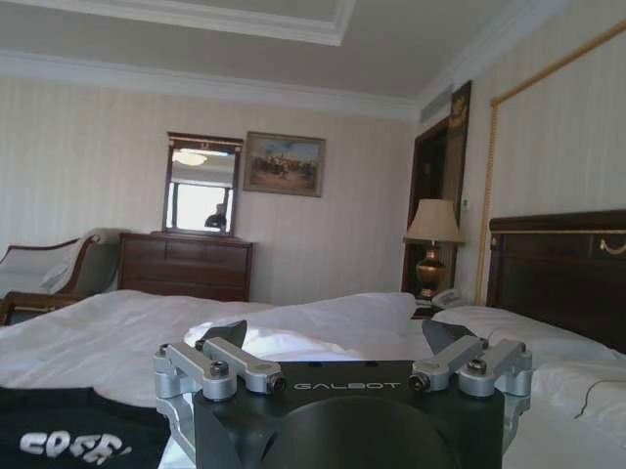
In camera coordinates, pixel (87, 288) has a depth of 3.18 meters.
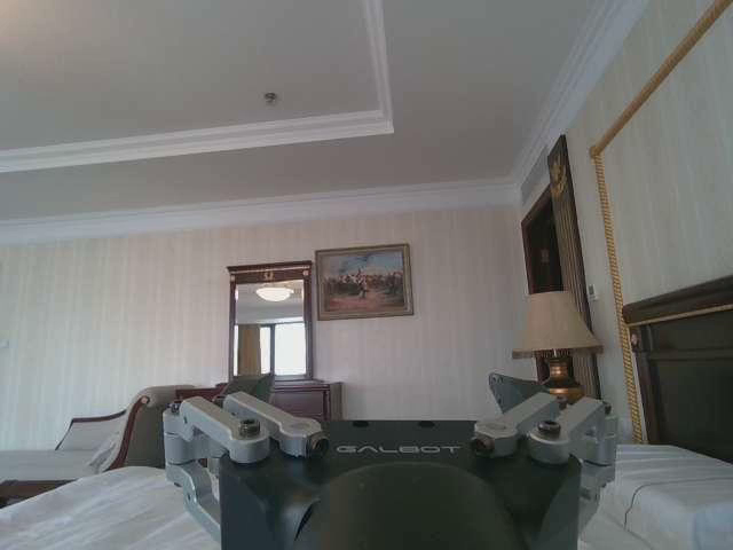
In camera coordinates, pixel (449, 238) has a depth of 3.66 meters.
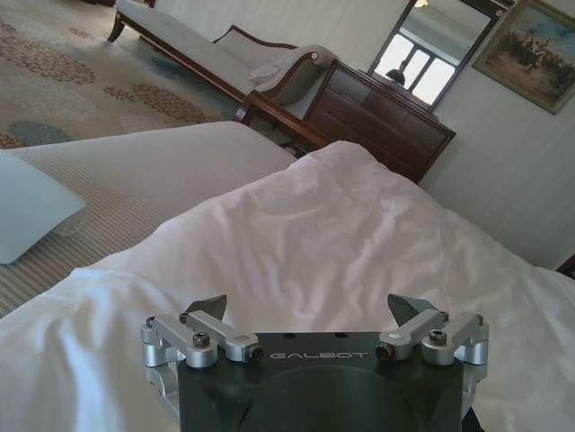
In camera coordinates, pixel (361, 206) has a depth of 0.97 meters.
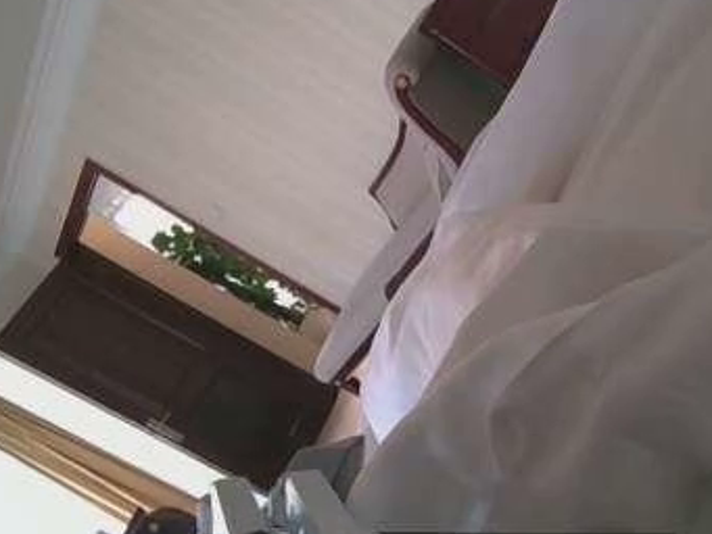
In camera coordinates, pixel (216, 320) has a depth of 5.45 meters.
